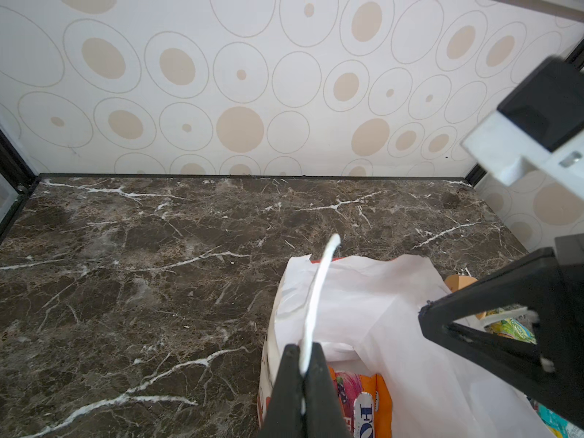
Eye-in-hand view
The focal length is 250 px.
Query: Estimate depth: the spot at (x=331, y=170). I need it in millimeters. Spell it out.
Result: six hundred ninety-four millimetres
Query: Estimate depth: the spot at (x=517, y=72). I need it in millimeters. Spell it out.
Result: five hundred seventy-three millimetres
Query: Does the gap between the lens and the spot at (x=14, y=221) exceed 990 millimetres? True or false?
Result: false
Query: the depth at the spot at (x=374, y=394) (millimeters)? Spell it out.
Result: three hundred twenty-two millimetres
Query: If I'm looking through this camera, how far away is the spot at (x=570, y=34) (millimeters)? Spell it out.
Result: five hundred twenty-five millimetres
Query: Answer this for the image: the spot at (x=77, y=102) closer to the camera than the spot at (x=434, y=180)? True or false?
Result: true
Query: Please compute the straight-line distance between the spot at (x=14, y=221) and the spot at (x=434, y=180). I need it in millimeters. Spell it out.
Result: nine hundred eighty-two millimetres
